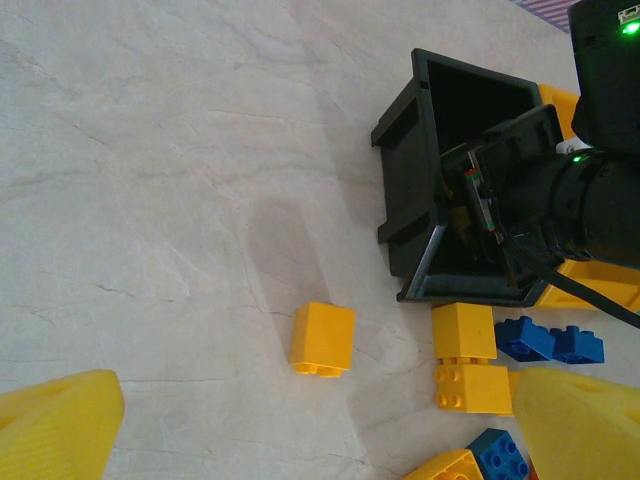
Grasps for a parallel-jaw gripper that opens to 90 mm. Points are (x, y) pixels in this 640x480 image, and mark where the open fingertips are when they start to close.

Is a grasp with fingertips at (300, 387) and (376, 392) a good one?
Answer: No

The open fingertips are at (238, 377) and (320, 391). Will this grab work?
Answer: No

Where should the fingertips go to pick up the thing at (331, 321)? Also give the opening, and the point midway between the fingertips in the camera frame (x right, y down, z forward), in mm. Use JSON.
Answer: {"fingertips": [[277, 337], [353, 346]], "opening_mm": 54, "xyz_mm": [2, 68, 265]}

